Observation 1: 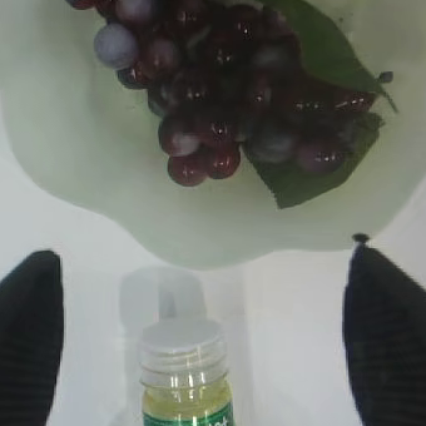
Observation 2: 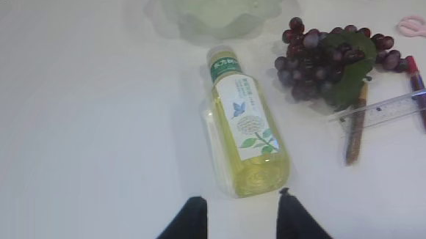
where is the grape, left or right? Right
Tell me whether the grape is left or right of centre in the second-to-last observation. Left
